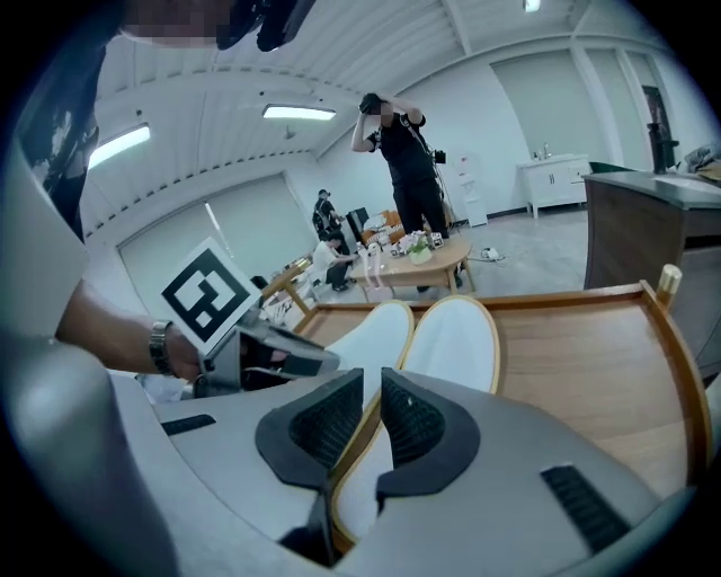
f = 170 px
What's the depth to the spot at (x=429, y=269)?
[a] 146 centimeters
[b] 239 centimeters
[c] 89 centimeters
[d] 394 centimeters
c
How far is it from the spot at (x=429, y=269) over to the spot at (x=339, y=301)?
[a] 85 centimeters
[b] 153 centimeters
[c] 277 centimeters
[d] 500 centimeters
b
Depth of the spot at (x=339, y=301) from the viewer?
[a] 221 centimeters
[b] 498 centimeters
[c] 332 centimeters
[d] 748 centimeters
a
Let me know the depth of the spot at (x=282, y=302).
[a] 234 centimeters
[b] 143 centimeters
a
Say the depth of the spot at (x=287, y=147).
[a] 534 centimeters
[b] 260 centimeters
[c] 127 centimeters
[d] 62 centimeters
b
Looking at this photo, what's the depth of the spot at (x=398, y=209)?
[a] 185 centimeters
[b] 84 centimeters
[c] 57 centimeters
[d] 125 centimeters
d
From where the camera is, is the spot at (x=411, y=294) the more distant one compared to the spot at (x=305, y=191)?
[a] Yes
[b] No
b
